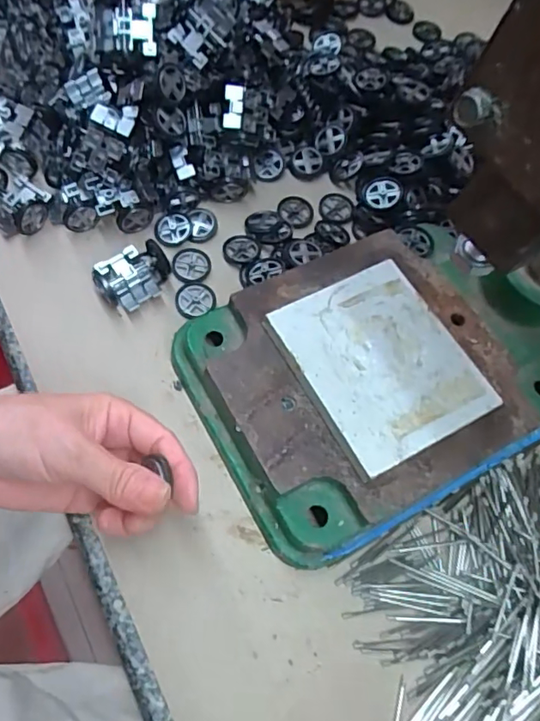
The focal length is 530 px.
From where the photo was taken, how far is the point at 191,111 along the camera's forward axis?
386 mm

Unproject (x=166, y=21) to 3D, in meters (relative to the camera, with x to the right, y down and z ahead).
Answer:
(-0.083, -0.259, 0.390)

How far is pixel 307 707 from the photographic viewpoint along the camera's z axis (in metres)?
0.278

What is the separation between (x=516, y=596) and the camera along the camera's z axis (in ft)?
1.037

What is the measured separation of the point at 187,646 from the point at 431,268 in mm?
271

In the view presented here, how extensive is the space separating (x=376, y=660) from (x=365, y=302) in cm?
19.8

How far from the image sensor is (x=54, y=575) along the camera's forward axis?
0.868m

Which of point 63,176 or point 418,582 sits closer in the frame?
point 418,582

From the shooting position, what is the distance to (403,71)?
0.464 meters

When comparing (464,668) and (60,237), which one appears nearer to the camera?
(464,668)

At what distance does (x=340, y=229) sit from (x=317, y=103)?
0.112 m

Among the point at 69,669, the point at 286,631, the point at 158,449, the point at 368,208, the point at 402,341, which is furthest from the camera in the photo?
the point at 69,669

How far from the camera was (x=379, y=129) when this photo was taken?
43.1cm

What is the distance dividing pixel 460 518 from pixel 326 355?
0.128 metres

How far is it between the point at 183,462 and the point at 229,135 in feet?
0.810

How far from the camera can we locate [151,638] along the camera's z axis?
28.0 centimetres

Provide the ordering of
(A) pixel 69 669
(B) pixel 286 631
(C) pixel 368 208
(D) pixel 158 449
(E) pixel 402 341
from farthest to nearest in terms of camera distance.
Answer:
(A) pixel 69 669, (C) pixel 368 208, (E) pixel 402 341, (B) pixel 286 631, (D) pixel 158 449

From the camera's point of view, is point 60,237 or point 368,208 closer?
point 60,237

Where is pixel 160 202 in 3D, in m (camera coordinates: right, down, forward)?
(-0.085, -0.117, 0.379)

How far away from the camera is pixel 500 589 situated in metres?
0.317

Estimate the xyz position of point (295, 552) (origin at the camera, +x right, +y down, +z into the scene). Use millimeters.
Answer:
(10, 105, 296)

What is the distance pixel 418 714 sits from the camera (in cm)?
28.8

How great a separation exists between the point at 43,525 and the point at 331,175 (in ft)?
1.289
